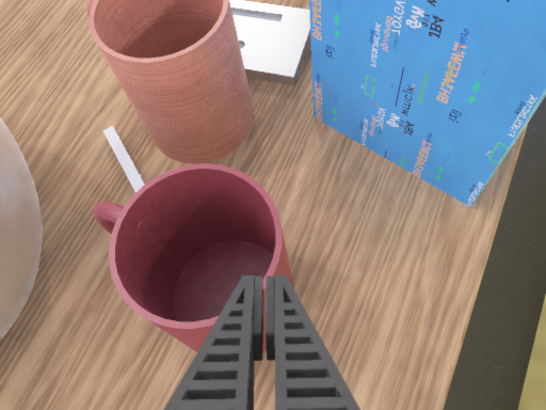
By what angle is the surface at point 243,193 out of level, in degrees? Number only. 90
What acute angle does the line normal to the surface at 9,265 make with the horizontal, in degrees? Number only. 11
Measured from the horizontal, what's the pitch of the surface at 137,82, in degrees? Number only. 90
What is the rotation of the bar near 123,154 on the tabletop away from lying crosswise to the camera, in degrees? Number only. 59
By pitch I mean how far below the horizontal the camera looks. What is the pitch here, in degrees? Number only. 64
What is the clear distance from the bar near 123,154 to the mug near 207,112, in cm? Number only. 2.1
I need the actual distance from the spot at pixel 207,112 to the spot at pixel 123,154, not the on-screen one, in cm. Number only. 8.9
